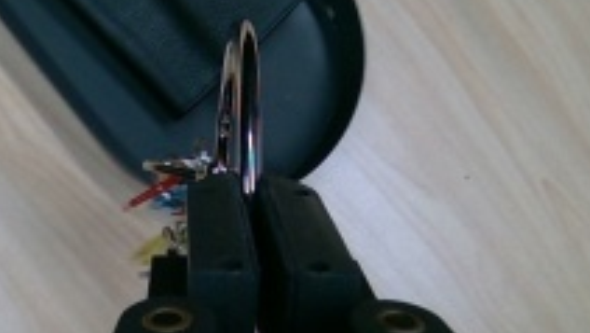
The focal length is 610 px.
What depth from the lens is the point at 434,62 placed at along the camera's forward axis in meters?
0.380

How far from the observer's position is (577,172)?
0.409 meters

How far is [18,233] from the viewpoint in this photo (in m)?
0.295

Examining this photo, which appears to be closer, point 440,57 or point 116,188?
point 116,188

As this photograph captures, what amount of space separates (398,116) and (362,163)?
36mm

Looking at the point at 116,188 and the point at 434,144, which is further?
the point at 434,144

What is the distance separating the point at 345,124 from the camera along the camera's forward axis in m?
0.325

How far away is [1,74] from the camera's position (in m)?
0.297

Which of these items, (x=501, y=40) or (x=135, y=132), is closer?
(x=135, y=132)

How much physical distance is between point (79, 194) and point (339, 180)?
0.146m

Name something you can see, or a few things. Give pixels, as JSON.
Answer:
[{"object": "key ring", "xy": [241, 102]}]

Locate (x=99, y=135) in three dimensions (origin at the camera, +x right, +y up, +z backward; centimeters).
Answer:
(-10.3, 1.6, -31.0)

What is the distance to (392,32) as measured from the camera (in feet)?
1.222

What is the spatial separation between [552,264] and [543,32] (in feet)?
0.469

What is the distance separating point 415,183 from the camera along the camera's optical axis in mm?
372

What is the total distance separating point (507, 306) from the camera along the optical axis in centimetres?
38.9

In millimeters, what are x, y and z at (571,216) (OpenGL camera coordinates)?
(169, -32, -406)

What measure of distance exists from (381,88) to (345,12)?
0.051 metres
